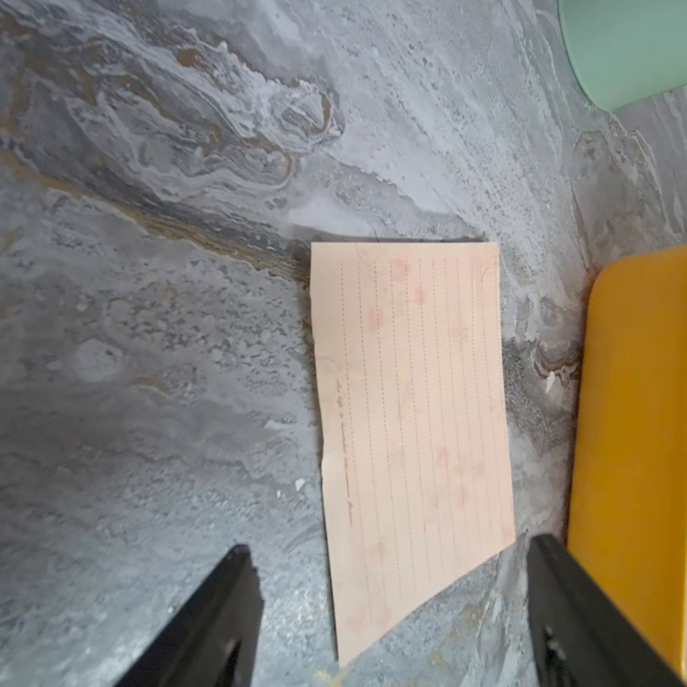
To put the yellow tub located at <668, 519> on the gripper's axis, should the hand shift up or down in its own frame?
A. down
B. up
A
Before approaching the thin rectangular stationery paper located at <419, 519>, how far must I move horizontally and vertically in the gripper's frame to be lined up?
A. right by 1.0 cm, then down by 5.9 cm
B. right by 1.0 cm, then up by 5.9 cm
A
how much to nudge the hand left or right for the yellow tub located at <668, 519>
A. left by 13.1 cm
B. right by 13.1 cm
B
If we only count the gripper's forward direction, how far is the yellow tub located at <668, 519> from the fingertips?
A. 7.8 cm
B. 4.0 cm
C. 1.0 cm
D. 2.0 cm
A
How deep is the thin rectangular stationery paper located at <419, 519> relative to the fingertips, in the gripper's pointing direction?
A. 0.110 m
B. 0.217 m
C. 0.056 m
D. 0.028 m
C
